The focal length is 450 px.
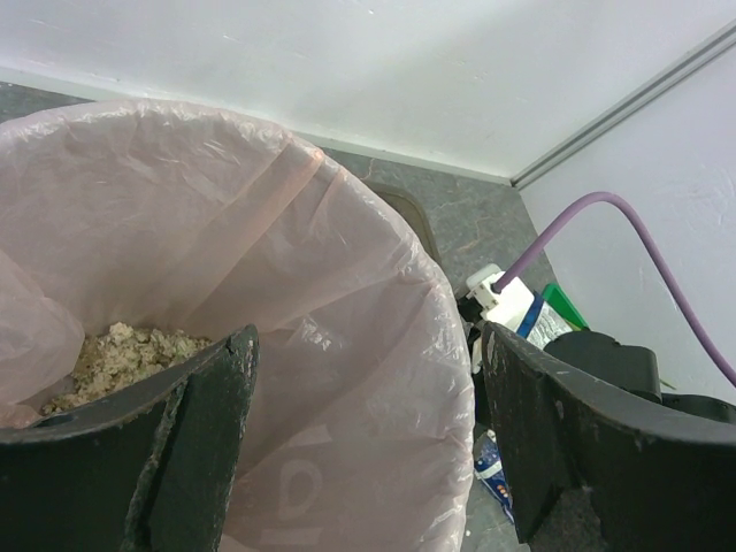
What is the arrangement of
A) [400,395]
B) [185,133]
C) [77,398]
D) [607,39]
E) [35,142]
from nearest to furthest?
[35,142] < [185,133] < [400,395] < [77,398] < [607,39]

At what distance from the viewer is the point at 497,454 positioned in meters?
0.564

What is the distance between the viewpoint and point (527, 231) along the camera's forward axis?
94.3cm

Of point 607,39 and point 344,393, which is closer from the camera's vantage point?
point 344,393

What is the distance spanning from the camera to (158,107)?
20.1 centimetres

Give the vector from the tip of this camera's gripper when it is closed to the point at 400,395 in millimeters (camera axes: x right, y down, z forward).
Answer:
(17, 47, 106)

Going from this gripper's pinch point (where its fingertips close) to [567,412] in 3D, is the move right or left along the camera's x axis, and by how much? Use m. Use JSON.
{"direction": "right", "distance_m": 0.037}

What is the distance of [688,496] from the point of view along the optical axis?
0.180 feet

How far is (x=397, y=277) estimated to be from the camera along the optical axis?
26.5cm

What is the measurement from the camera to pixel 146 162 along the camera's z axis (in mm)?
220

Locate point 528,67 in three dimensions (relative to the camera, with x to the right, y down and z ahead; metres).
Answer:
(0.237, -0.325, 0.693)

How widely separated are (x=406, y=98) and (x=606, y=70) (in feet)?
1.186

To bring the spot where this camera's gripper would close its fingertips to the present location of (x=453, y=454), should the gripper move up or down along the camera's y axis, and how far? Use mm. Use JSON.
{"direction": "down", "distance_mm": 68}

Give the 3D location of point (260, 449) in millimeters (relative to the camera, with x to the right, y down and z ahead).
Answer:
(-83, 124, 323)

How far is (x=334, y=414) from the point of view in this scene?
28.5 centimetres

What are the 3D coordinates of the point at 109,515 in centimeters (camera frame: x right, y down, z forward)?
(-4.0, 3.6, 6.7)

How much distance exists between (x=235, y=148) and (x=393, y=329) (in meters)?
0.134

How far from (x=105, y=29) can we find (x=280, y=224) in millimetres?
351

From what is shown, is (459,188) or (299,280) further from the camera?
(459,188)

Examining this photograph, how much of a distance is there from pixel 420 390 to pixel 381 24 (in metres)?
0.475

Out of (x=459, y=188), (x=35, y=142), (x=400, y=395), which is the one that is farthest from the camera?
(x=459, y=188)

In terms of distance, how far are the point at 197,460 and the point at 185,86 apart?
1.819ft

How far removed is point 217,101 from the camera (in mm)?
577

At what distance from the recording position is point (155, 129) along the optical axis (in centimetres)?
20.5

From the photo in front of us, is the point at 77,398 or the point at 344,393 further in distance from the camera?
the point at 77,398

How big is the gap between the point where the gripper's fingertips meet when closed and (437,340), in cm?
11.2

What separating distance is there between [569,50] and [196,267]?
2.154ft
